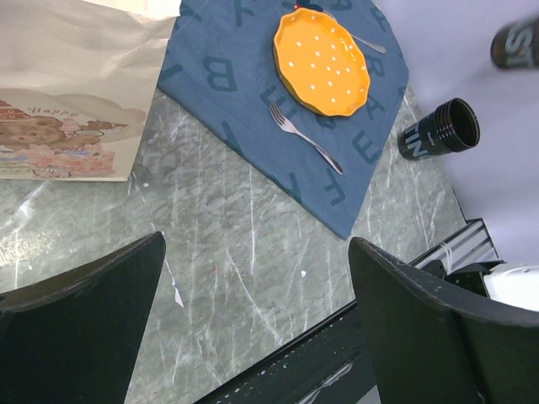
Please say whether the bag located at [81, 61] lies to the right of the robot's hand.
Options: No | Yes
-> No
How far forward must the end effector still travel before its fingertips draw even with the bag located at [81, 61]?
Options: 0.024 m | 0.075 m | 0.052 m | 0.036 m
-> 0.075 m
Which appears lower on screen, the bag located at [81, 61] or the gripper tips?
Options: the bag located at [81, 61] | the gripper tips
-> the gripper tips
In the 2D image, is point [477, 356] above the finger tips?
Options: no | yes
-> no
